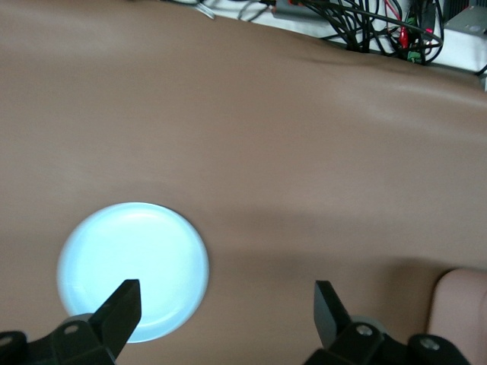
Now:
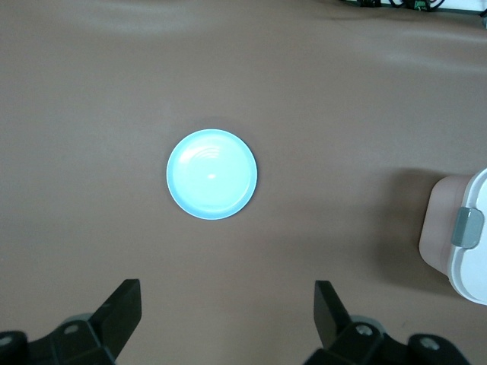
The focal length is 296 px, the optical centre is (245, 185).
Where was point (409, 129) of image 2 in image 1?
[407, 207]
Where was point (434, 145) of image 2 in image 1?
[435, 228]
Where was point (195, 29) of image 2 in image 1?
[123, 55]
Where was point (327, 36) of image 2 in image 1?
[306, 82]
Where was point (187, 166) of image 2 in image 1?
[98, 255]
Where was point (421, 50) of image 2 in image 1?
[417, 109]
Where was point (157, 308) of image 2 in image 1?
out of view
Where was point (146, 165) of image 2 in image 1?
[30, 252]
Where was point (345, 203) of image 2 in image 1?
hidden
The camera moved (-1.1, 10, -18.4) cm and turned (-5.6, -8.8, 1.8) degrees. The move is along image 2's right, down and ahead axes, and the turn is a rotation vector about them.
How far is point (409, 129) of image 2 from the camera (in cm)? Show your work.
Same point in image 1: (407, 207)
Lens distortion: small
With the camera's turn undone = (407, 207) rotated by (5.6, 8.8, -1.8) degrees = (472, 172)
Parallax in x = 472 - 409 = 63 px
Pixels from centre = 472 - 245 = 227 px
Depth = (focal length * move right - pixels from centre * move ahead) / parallax = (296 * (-1.1) - 227 * (-18.4)) / 63 = (-325.6 - (-4176.8)) / 63 = 3851.2 / 63 = 61.1 cm
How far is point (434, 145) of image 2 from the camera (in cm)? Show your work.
Same point in image 1: (435, 228)
Lens distortion: small
With the camera's turn undone = (435, 228) rotated by (5.6, 8.8, -1.8) degrees = (506, 195)
Parallax in x = 506 - 434 = 72 px
Pixels from centre = 506 - 245 = 261 px
Depth = (focal length * move right - pixels from centre * move ahead) / parallax = (296 * (-1.1) - 261 * (-18.4)) / 72 = (-325.6 - (-4802.4)) / 72 = 4476.8 / 72 = 62.2 cm
